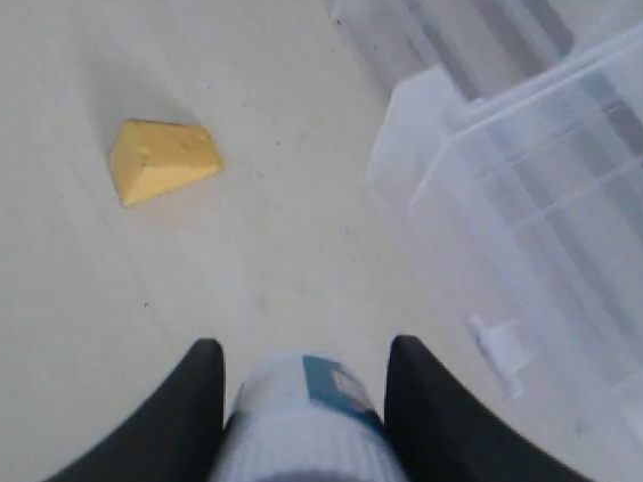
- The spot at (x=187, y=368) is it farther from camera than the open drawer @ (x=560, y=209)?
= No
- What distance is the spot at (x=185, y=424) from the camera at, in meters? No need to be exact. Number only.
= 0.09
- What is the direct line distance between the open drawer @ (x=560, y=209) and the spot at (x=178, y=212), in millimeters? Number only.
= 236
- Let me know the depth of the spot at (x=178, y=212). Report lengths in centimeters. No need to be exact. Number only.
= 37
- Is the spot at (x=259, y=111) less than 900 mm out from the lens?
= Yes
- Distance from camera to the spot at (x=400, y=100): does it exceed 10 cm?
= Yes
